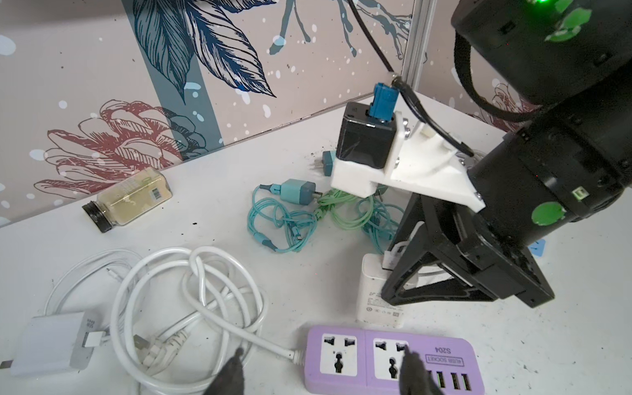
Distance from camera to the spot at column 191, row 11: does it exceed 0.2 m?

yes

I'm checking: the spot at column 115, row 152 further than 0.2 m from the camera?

yes

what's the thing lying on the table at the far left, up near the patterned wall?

small jar with a black lid

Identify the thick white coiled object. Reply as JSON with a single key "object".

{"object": "power cord"}

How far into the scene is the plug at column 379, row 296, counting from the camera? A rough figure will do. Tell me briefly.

About 0.24 m.

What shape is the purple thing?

It's a long, flat rectangular block with rounded corners.

